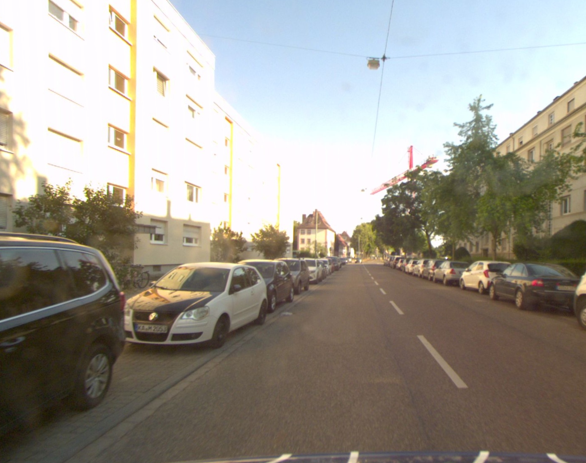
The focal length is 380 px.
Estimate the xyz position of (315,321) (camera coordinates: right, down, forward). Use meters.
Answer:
(0.72, 2.41, 10.13)

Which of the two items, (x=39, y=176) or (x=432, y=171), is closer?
(x=39, y=176)

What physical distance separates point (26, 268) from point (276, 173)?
173ft

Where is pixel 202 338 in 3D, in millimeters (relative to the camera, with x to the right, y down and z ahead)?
(-1354, 1715, 6310)

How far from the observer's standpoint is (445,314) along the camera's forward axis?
9.99 meters

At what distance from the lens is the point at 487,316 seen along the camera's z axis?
931 centimetres

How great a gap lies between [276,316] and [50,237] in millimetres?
8694

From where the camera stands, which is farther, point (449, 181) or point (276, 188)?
point (276, 188)

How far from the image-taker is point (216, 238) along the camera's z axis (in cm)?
3364

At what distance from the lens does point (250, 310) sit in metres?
8.17

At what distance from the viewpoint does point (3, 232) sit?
14.7m

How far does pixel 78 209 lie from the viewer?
14228mm

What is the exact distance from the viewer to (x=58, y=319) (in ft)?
12.5

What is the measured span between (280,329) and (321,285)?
14152 millimetres

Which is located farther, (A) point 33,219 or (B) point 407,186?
(B) point 407,186

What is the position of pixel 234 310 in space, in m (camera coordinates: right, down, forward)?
(-1.00, 1.48, 7.35)

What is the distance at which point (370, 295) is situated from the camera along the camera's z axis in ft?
54.5

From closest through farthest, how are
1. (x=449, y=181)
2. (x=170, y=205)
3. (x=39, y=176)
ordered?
(x=39, y=176)
(x=170, y=205)
(x=449, y=181)

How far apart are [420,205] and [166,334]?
45.7 m

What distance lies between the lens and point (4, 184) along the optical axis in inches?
575

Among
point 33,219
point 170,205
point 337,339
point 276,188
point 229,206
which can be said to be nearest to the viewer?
point 337,339

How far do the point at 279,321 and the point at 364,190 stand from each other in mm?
37144

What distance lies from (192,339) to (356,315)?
5.68 metres
